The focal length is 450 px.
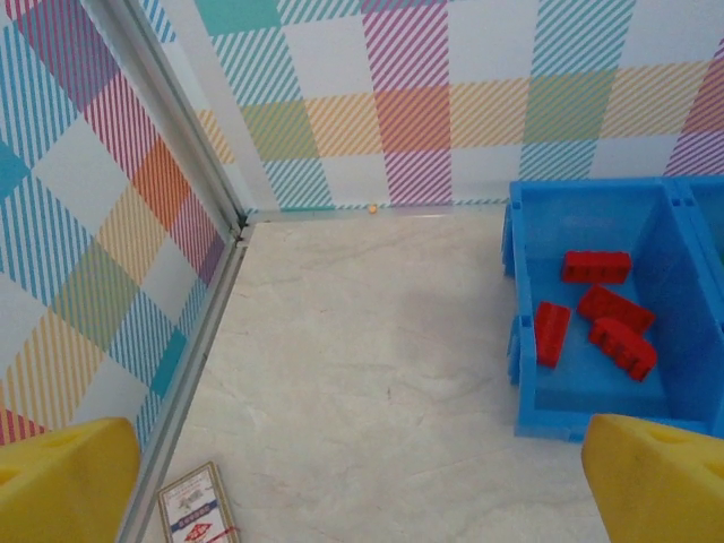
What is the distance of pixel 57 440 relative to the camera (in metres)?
0.080

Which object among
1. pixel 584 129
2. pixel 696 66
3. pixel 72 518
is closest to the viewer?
pixel 72 518

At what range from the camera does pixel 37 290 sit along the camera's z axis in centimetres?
38.7

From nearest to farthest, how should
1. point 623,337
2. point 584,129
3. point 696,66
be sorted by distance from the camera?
1. point 623,337
2. point 696,66
3. point 584,129

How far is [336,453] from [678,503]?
1.307 feet

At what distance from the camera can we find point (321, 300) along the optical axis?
0.553m

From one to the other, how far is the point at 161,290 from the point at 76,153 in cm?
19.0

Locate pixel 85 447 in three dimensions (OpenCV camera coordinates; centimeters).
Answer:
(-4.7, 3.1, 7.7)

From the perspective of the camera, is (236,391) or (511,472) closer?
(511,472)

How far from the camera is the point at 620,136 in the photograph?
1.723 ft

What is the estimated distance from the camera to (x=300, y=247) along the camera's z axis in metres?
0.618

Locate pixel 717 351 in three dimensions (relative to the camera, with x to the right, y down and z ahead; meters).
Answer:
(0.271, 0.058, 0.328)

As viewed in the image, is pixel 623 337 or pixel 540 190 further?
pixel 540 190

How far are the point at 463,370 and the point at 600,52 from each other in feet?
1.179

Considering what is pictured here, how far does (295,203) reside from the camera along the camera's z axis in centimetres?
68.0

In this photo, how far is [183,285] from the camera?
60.2cm

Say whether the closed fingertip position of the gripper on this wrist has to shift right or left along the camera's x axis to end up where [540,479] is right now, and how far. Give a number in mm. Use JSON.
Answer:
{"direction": "right", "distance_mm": 162}

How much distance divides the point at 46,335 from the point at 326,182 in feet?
1.274

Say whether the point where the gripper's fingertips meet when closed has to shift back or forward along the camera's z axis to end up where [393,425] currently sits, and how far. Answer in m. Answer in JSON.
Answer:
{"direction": "forward", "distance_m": 0.347}

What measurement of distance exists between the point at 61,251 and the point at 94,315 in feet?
0.241

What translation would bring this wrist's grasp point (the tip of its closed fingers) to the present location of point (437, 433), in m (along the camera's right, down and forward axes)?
(0.078, 0.120, 0.335)

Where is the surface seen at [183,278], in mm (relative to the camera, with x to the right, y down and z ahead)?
(-233, 8, 602)

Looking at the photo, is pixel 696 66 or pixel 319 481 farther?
pixel 696 66

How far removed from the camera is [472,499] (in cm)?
38.8

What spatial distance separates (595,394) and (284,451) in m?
0.308

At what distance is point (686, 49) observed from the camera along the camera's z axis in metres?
0.443

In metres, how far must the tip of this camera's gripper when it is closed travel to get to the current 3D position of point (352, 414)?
0.379
